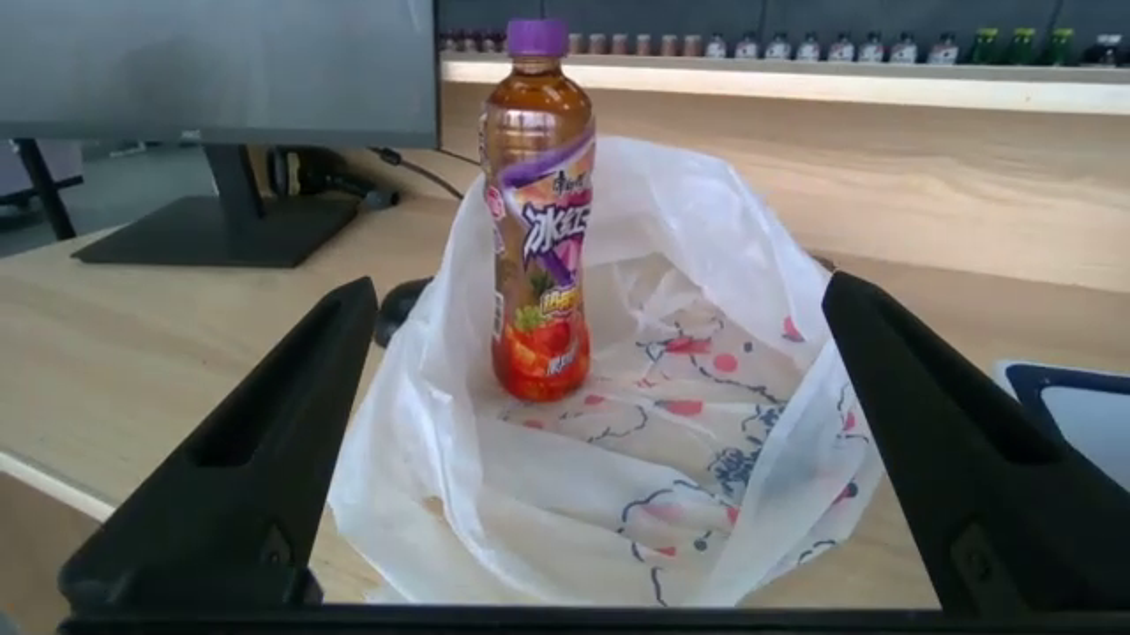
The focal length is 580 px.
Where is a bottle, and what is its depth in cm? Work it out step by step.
Position in the image: (535, 124)
Edges: (488, 209), (590, 209)
Size in the image = 590 − 488 = 102 px
Real size ≈ 5.8 cm
Depth = focal length × real size ÷ size in the image = 580 × 5.8 ÷ 102 = 33.0 cm
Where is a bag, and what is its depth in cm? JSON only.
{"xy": [648, 493], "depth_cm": 30.7}
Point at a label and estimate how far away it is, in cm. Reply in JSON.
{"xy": [539, 191], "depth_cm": 31.0}
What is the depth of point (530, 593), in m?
0.24
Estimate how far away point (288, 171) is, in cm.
74.1
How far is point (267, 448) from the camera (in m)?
0.08
